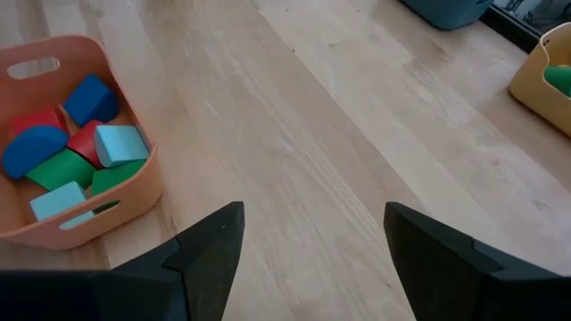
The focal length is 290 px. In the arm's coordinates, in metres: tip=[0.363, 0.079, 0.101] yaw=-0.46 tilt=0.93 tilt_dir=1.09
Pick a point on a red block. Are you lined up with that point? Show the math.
Red block: at (48, 116)
Going straight down, the gripper lands at: (299, 274)
Offset right in the image ≈ -0.192 m
Offset up in the image ≈ 0.104 m
Image right, in the arm's axes = (cos(yaw), sin(yaw)) = (cos(-0.46), sin(-0.46)) = (0.896, -0.444)
Image up, in the arm's axes = (-sin(yaw), cos(yaw)) = (0.444, 0.896)
Move = offset right · image right + offset up · image up = -0.192 · (0.896, -0.444) + 0.104 · (0.444, 0.896) = (-0.126, 0.178) m
Target = tip + move = (0.363, 0.079) + (-0.126, 0.178) = (0.237, 0.257) m
Distance to move = √((-0.126)² + 0.178²) = 0.218 m
Lined up (within 0.02 m)? 0.218 ≥ 0.02, so no
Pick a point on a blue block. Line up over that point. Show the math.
Blue block: at (92, 102)
Going straight down, the gripper lands at: (299, 274)
Offset right in the image ≈ -0.169 m
Offset up in the image ≈ 0.124 m
Image right, in the arm's axes = (cos(yaw), sin(yaw)) = (cos(-0.46), sin(-0.46)) = (0.896, -0.444)
Image up, in the arm's axes = (-sin(yaw), cos(yaw)) = (0.444, 0.896)
Move = offset right · image right + offset up · image up = -0.169 · (0.896, -0.444) + 0.124 · (0.444, 0.896) = (-0.096, 0.186) m
Target = tip + move = (0.363, 0.079) + (-0.096, 0.186) = (0.267, 0.265) m
Distance to move = √((-0.096)² + 0.186²) = 0.209 m
Lined up already (within 0.02 m)? 0.209 ≥ 0.02, so no
